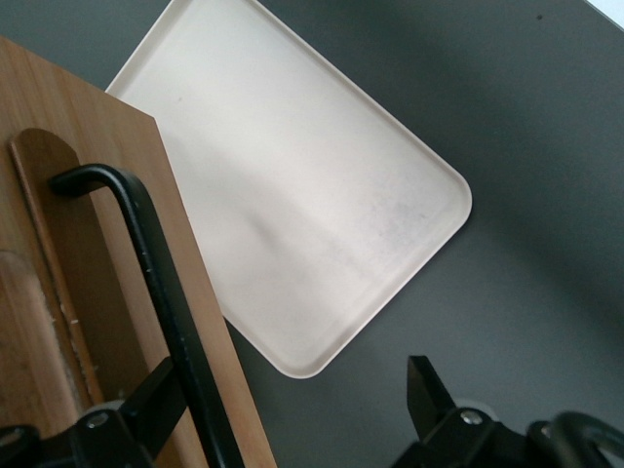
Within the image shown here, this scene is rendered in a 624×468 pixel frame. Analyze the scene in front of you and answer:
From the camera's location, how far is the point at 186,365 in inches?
5.09

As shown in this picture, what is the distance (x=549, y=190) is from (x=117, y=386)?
0.373 meters

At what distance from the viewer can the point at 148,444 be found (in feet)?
0.365

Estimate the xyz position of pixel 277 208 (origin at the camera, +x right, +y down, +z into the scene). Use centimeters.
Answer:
(-4.1, -2.7, 39.5)

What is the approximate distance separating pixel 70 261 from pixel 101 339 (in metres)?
0.033

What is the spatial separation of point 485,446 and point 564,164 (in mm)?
342

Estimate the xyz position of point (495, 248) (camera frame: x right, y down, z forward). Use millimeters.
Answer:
(172, 13, 360)

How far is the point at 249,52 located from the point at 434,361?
37.1cm

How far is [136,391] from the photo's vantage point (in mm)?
115

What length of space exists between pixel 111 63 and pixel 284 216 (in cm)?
26.7

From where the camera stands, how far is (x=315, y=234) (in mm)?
389

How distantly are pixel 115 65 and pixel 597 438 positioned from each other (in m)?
0.505

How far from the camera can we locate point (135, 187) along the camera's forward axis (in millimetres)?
144

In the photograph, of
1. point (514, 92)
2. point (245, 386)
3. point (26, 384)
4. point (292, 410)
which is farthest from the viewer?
point (292, 410)

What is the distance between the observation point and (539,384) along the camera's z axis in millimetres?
358

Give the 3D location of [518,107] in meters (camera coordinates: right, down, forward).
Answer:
(0.190, -0.119, 0.350)

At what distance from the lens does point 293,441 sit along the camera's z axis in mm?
404

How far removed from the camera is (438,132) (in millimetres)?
364

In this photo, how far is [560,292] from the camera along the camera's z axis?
352 mm

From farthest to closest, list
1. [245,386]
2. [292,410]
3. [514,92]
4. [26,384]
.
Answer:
[292,410] > [514,92] > [245,386] > [26,384]

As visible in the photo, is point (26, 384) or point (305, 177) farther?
point (305, 177)

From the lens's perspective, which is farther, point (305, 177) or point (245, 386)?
point (305, 177)

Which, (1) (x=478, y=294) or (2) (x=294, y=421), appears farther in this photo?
(2) (x=294, y=421)
